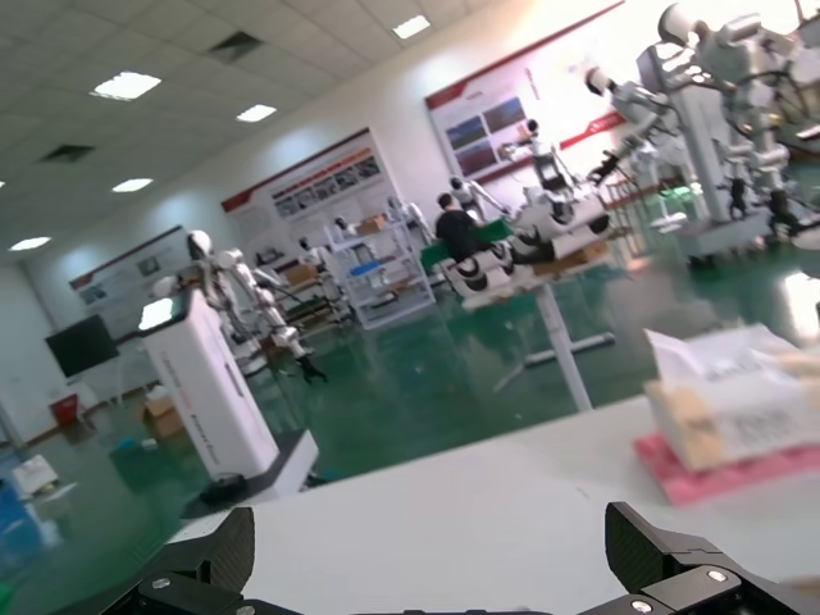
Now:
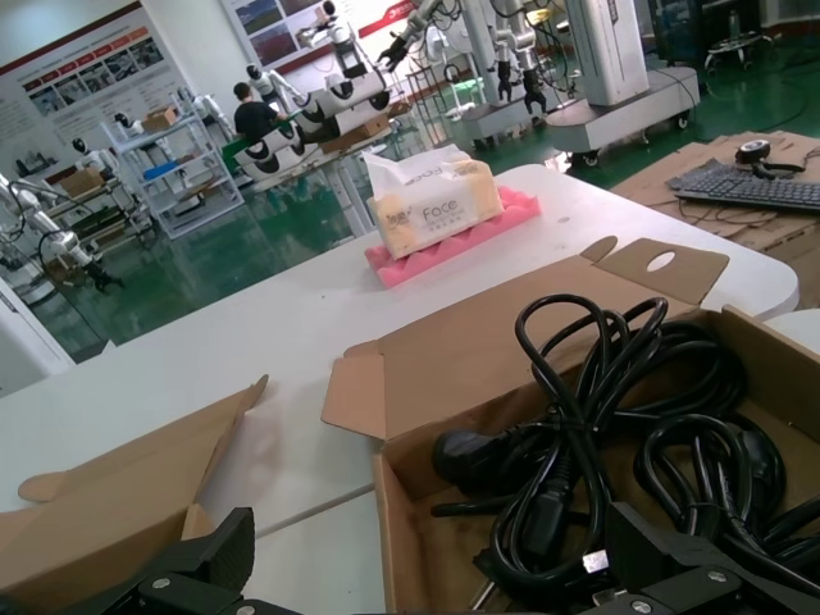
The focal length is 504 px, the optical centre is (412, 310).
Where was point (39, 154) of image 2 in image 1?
[273, 249]
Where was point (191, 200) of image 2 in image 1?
[387, 295]
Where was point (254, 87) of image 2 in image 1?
[455, 196]
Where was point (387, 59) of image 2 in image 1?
[598, 176]
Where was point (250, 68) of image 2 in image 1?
[453, 180]
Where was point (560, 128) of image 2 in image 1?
[813, 252]
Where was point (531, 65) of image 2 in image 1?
[778, 185]
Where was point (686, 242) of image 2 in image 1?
out of view
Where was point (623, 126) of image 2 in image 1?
out of view
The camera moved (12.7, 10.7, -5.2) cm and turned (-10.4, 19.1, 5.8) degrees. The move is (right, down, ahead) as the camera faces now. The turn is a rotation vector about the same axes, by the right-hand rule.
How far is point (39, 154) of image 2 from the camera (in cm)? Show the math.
In image 1: (273, 249)
Lens distortion: small
Without the rotation = (273, 249) rotated by (10.4, -19.1, -5.8) degrees = (42, 160)
Parallax in y = 160 − 154 = 6 px, too small to triangulate
Estimated depth ≈ 553.9 cm
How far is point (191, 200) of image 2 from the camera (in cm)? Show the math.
In image 1: (387, 295)
Lens distortion: small
Without the rotation = (387, 295) rotated by (10.4, -19.1, -5.8) degrees = (200, 208)
Parallax in x = 200 − 191 = 9 px, too small to triangulate
Estimated depth ≈ 507.0 cm
